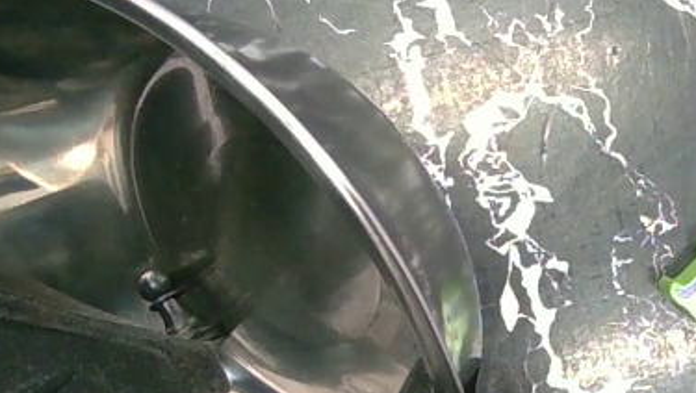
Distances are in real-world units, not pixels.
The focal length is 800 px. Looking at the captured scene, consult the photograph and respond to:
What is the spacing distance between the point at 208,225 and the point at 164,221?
0.011 m

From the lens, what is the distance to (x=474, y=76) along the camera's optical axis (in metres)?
0.284

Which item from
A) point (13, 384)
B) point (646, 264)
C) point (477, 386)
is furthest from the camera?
point (646, 264)

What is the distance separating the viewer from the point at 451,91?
0.285m

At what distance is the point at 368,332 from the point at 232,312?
3.9cm

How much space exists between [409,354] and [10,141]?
9.5 cm

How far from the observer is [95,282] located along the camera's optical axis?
203 millimetres

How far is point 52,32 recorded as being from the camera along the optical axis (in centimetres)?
15.7

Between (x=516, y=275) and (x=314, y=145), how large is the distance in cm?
18.5

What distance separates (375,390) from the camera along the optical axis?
0.594 ft

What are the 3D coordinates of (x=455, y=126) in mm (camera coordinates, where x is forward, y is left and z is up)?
(285, -39, 24)

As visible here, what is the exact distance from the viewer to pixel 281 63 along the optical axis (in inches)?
5.14

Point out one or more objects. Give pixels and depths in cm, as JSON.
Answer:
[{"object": "steel bowl", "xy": [244, 173], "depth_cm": 18.2}]

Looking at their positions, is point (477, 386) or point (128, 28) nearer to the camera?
point (477, 386)

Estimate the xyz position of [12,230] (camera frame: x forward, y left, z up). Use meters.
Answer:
(0.193, 0.074, -0.008)

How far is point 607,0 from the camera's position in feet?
0.905

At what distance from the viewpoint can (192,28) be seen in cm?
11.4

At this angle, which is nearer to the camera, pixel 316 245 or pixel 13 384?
pixel 13 384
